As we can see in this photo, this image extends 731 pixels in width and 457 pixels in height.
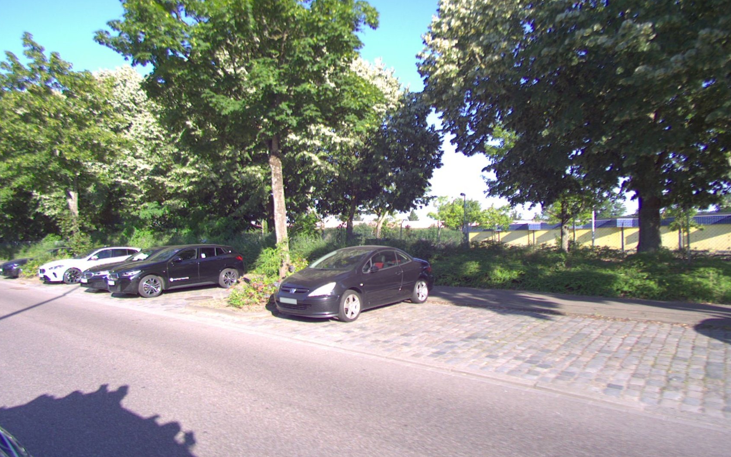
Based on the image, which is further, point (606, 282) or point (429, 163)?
point (429, 163)

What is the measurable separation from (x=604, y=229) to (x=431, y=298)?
178 feet

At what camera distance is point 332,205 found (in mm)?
22264

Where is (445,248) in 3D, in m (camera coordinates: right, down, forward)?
(2.79, 0.70, 15.21)

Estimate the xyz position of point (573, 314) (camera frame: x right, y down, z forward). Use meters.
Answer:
(4.05, 1.64, 8.46)

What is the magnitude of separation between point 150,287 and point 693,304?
13735 millimetres

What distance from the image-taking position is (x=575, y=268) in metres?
12.3

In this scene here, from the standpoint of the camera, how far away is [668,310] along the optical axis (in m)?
8.48

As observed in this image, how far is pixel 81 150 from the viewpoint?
20060 millimetres

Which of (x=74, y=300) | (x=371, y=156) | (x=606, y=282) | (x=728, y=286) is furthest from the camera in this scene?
(x=371, y=156)

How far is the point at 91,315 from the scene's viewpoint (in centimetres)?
967

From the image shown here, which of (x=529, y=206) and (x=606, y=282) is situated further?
(x=529, y=206)

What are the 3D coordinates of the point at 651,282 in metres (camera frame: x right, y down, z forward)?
(6.72, 1.23, 10.28)

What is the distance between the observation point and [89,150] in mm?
20939

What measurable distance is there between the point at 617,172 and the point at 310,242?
11.3 meters

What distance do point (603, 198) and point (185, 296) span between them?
75.9 feet

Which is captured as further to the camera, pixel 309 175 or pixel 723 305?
pixel 309 175

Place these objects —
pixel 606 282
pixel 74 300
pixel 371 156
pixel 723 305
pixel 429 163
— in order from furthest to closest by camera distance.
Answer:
pixel 371 156
pixel 429 163
pixel 74 300
pixel 606 282
pixel 723 305

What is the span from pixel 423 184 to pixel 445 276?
763 centimetres

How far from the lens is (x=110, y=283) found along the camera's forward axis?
12.6 meters

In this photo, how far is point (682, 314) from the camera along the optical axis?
8131 mm

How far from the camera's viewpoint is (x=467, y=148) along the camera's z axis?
17403 millimetres

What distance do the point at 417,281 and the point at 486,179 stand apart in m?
20.2
